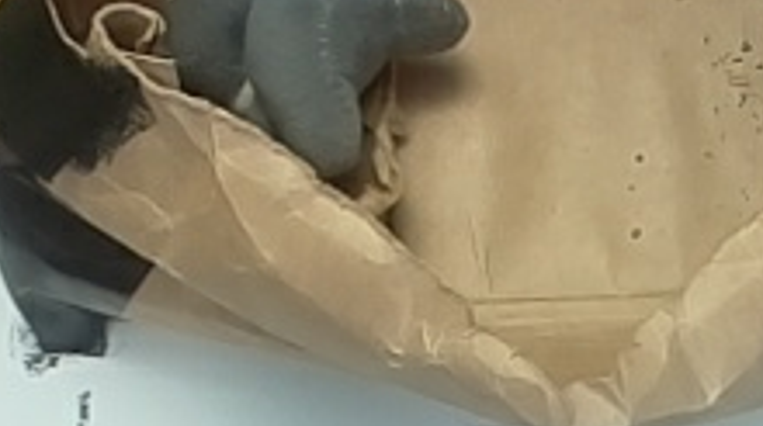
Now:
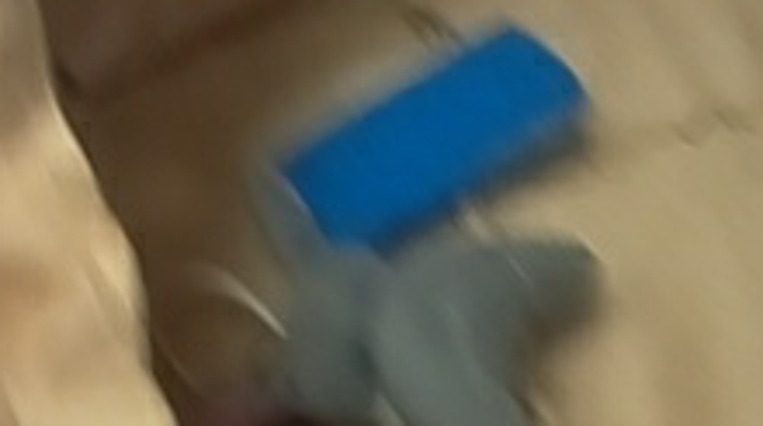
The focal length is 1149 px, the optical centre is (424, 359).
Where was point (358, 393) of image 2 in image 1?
[223, 59]
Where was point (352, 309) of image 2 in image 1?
out of view
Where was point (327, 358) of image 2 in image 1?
[205, 25]
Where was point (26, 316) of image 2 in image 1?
out of view
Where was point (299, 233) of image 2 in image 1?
out of view
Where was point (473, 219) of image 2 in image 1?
out of view
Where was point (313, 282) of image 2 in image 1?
out of view
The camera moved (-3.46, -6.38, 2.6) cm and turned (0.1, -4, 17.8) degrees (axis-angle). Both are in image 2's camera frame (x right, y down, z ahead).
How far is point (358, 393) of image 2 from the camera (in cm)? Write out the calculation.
Same point in image 1: (223, 59)
Lens distortion: small
Without the rotation = (223, 59) rotated by (-0.1, 4, -17.8) degrees = (223, 127)
Parallax in y = 127 − 393 = -266 px
Pixels from centre = 127 − 359 = -232 px
Depth = (focal length × move down − pixels from centre × move ahead) ÷ parallax = (1149 × (-6.38) − (-232) × 2.6) ÷ (-266) = (-7330.62 − (-603.2)) ÷ (-266) = -6727.42 ÷ (-266) = 25.3 cm
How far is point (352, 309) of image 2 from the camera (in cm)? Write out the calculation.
Same point in image 1: out of view, so can't triangulate
Depth by eye ≈ 25.9 cm
